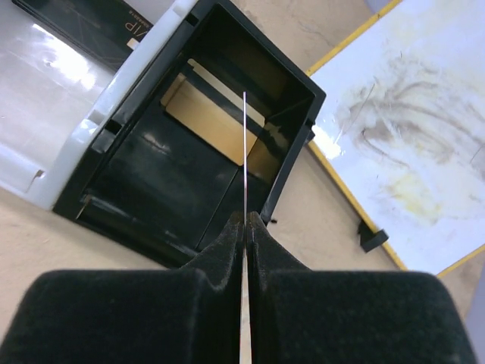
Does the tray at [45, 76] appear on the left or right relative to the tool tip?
left
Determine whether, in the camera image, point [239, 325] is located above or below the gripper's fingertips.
below
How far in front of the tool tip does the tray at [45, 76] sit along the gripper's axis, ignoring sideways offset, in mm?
118
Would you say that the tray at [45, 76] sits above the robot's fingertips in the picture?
yes
